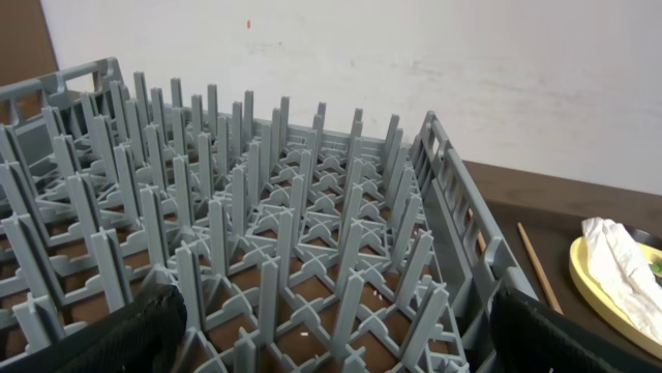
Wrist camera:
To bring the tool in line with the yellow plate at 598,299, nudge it right.
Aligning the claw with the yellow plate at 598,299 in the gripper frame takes 26 cm to the right and 17 cm down.
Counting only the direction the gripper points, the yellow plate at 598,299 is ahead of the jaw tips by 17 cm.
